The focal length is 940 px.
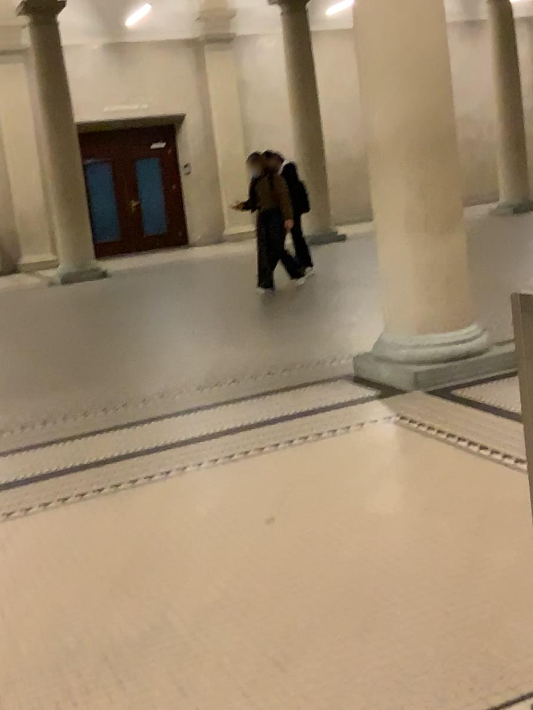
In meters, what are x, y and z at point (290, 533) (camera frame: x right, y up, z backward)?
(0.09, -0.67, -3.60)

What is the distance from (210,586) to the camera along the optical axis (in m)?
3.22

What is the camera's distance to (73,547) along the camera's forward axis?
12.1 ft

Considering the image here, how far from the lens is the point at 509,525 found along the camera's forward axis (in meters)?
3.43

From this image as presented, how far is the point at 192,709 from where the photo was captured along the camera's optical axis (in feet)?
8.21

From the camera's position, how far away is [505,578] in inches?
120

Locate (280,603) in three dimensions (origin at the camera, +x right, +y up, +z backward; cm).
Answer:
(4, -78, -304)

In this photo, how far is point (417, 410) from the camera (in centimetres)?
500

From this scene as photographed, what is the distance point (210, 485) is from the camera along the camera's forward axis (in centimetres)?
424

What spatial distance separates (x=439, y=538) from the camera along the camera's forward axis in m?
3.40

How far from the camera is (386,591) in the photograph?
3050 millimetres
